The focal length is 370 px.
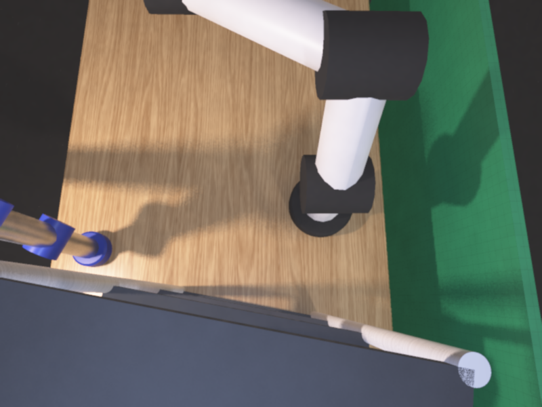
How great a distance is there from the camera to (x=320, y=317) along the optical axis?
24.69 inches

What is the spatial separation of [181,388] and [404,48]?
395mm

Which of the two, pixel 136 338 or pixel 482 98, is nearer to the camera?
pixel 136 338

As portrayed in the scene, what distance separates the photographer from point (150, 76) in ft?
2.855

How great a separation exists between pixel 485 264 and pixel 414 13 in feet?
1.587

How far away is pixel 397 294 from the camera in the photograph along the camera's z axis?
3.687 feet

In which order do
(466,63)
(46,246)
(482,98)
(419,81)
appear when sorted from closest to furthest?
(419,81), (46,246), (482,98), (466,63)

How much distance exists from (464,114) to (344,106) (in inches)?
16.68

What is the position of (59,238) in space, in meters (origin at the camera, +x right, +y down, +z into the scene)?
(-0.332, 0.055, 0.585)

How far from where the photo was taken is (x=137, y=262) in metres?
0.767

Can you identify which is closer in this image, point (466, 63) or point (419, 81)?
point (419, 81)

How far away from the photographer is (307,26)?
447 millimetres

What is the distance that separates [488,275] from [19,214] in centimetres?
76.4

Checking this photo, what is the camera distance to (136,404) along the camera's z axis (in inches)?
7.34

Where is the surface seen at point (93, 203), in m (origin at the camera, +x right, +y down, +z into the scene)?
(-0.378, -0.001, 0.793)

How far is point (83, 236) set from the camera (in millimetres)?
686

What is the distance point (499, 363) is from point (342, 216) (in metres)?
0.375

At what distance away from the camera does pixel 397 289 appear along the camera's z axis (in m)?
1.124

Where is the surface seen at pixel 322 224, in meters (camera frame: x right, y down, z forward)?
(0.105, 0.044, 0.764)

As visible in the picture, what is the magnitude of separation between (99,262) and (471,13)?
35.07 inches

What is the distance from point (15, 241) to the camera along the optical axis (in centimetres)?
50.6

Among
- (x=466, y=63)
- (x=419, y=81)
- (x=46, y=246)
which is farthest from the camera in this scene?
(x=466, y=63)
